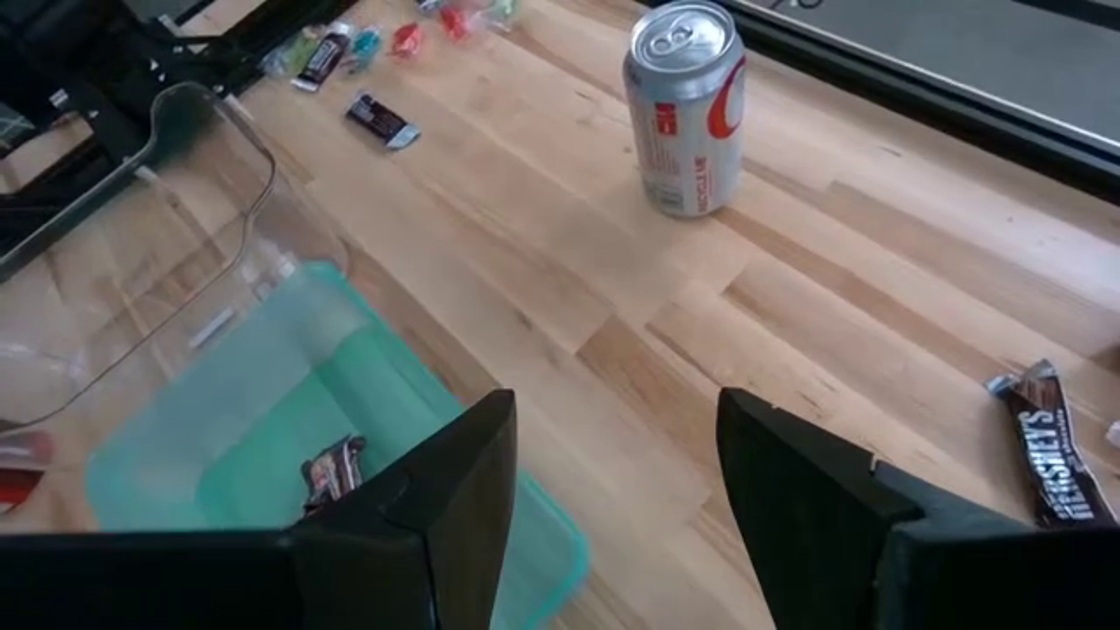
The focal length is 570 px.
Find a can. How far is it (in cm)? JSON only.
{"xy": [686, 58], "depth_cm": 28.7}
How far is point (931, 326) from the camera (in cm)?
32.4
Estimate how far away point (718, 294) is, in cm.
36.2
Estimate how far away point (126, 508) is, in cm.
33.5
